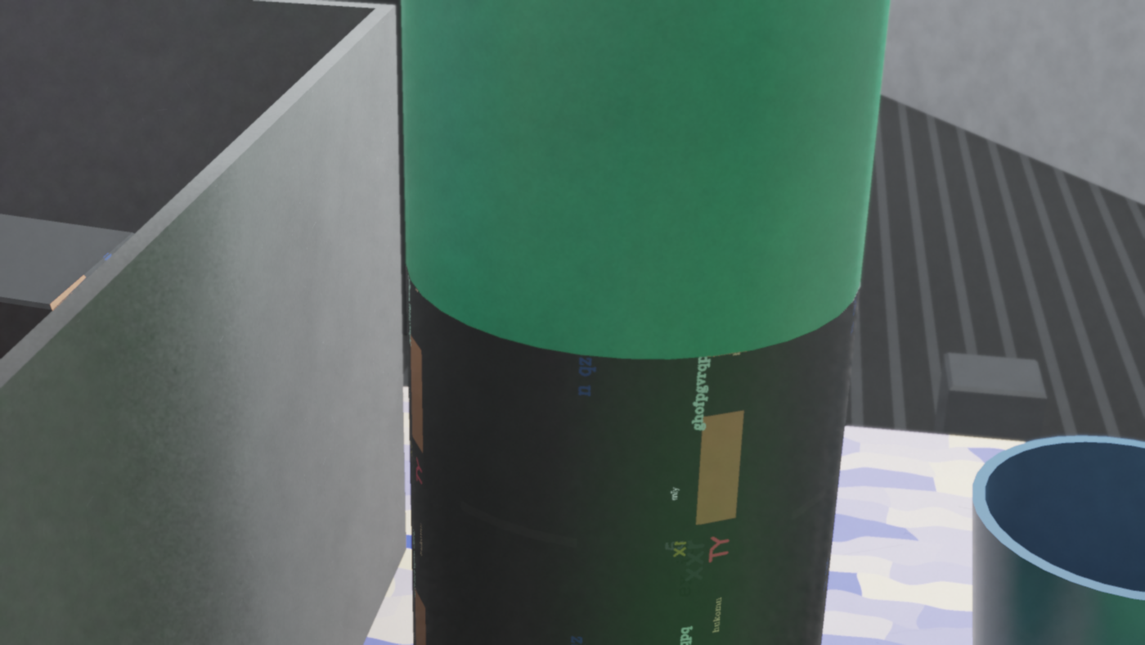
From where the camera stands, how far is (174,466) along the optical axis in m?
0.305

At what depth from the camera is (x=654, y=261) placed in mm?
274

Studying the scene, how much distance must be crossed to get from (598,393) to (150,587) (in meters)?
0.089

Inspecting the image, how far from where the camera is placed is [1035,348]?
2.473m

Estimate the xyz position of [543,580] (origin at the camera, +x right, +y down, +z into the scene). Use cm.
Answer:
(-0.5, 4.8, 30.4)

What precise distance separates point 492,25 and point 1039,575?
0.579 ft

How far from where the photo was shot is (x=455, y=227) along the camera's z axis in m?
0.287

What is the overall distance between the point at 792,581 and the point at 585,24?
12.0cm

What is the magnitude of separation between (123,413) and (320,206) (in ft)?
0.376

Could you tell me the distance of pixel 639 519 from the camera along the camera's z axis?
0.295 m

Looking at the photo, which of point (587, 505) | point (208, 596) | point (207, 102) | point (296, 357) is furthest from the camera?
point (207, 102)

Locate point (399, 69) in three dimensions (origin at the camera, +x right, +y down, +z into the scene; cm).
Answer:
(-24.0, -35.0, 228.3)

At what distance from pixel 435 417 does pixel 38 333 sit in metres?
0.082

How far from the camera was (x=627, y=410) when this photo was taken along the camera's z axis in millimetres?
286

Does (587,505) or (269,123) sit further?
(269,123)

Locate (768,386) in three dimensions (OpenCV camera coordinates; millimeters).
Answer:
(35, 11, 291)

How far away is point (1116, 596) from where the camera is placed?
0.345 metres

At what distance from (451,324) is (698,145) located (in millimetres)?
59

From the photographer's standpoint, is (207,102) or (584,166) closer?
(584,166)

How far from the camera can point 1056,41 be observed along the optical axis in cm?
315.8

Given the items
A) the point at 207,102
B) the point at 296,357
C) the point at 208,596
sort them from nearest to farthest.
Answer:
the point at 208,596
the point at 296,357
the point at 207,102

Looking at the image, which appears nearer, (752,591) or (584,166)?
(584,166)

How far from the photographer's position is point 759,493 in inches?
11.83
